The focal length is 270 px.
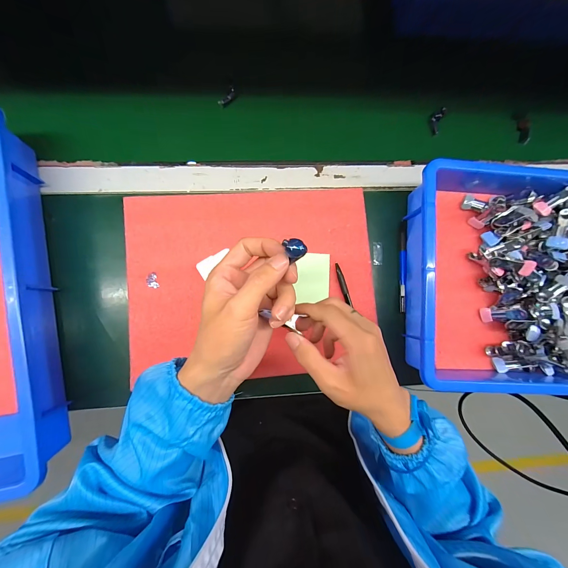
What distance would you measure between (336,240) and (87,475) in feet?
1.295

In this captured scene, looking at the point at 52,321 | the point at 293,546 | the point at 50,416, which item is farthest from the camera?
the point at 52,321

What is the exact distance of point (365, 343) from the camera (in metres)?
0.242

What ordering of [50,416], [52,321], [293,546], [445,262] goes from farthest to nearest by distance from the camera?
[445,262] > [52,321] > [50,416] > [293,546]

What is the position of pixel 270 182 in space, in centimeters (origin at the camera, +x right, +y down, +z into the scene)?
(-2.0, -15.5, 41.5)

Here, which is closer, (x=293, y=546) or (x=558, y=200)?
(x=293, y=546)

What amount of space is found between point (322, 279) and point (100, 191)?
13.47 inches

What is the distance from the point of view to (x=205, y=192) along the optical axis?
0.400 metres

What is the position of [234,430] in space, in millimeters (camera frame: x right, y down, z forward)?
(-74, 219, 406)

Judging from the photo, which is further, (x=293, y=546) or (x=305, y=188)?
(x=305, y=188)

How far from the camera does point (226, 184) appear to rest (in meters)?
0.407

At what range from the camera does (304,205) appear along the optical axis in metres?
0.403

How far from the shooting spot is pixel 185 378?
24.0 cm

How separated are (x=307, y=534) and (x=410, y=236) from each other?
38.0 cm

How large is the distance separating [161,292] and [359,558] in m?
0.349

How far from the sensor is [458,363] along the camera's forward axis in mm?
380

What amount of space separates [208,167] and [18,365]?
1.092ft

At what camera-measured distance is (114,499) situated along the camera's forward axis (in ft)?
0.866

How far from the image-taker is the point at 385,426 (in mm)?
260

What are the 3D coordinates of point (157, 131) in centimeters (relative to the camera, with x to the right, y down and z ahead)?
(-27.4, -33.2, 59.1)

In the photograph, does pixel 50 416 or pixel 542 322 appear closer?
pixel 50 416

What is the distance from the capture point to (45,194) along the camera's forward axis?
38.1 centimetres

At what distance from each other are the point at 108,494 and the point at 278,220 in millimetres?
366
